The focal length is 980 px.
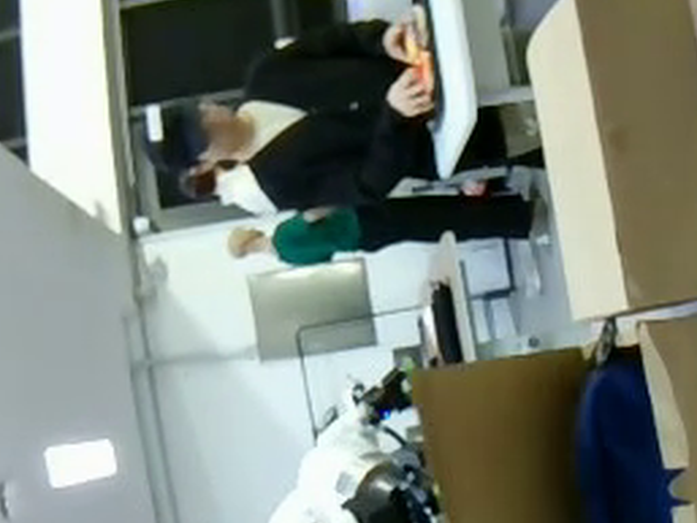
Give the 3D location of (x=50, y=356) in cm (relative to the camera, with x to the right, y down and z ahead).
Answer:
(-136.8, 40.2, 439.2)

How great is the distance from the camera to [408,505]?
33.59 inches

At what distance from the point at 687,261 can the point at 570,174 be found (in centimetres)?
13.2

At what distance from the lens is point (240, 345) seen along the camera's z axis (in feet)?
19.49

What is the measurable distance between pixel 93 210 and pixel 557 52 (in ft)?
16.37

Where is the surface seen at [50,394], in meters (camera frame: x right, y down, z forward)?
(-1.341, 0.559, 4.283)

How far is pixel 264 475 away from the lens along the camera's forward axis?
5837 mm

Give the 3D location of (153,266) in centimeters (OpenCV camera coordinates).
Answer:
(-118.9, 1.8, 597.3)

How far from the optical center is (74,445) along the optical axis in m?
4.45

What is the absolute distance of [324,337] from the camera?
5.96 m

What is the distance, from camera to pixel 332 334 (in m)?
5.96

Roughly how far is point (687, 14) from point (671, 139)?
0.325ft

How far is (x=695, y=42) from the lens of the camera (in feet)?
2.26

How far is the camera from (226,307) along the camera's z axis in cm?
597.0

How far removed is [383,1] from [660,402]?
472.2cm

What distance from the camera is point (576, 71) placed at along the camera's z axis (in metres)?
0.71
